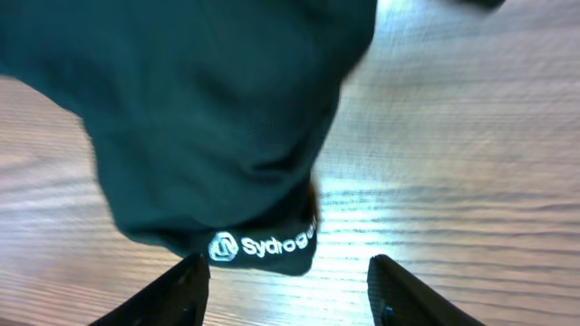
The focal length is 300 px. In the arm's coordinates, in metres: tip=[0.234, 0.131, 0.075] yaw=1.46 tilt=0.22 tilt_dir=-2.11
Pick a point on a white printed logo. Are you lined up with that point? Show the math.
White printed logo: pixel (222, 247)
Spot straight below the gripper: (316, 174)
Gap right in the picture ≈ -0.051 m
Gap up in the picture ≈ -0.041 m
Picture right, in the arm's axes = (cos(yaw), sin(yaw)) = (cos(1.46), sin(1.46)) = (0.111, 0.994)
Picture up, in the arm's axes = (-sin(yaw), cos(yaw)) = (-0.994, 0.111)
Move = gap right × picture right + gap up × picture up = -0.051 × (0.111, 0.994) + (-0.041) × (-0.994, 0.111) = (0.035, -0.055) m
Goal = tip + move = (0.234, 0.131) + (0.035, -0.055) = (0.269, 0.076) m
Distance to move = √(0.035² + (-0.055)²) = 0.065 m
Lined up (within 0.02 m)? 0.065 ≥ 0.02, so no
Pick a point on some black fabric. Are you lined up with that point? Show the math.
Black fabric: pixel (198, 81)
Spot straight below the gripper: (316, 174)
Gap right in the picture ≈ -0.065 m
Gap up in the picture ≈ 0.053 m
Picture right, in the arm's axes = (cos(yaw), sin(yaw)) = (cos(1.46), sin(1.46)) = (0.111, 0.994)
Picture up, in the arm's axes = (-sin(yaw), cos(yaw)) = (-0.994, 0.111)
Move = gap right × picture right + gap up × picture up = -0.065 × (0.111, 0.994) + 0.053 × (-0.994, 0.111) = (-0.060, -0.059) m
Goal = tip + move = (0.234, 0.131) + (-0.060, -0.059) = (0.174, 0.072) m
Distance to move = √((-0.060)² + (-0.059)²) = 0.084 m
Lined up (within 0.02 m)? 0.084 ≥ 0.02, so no
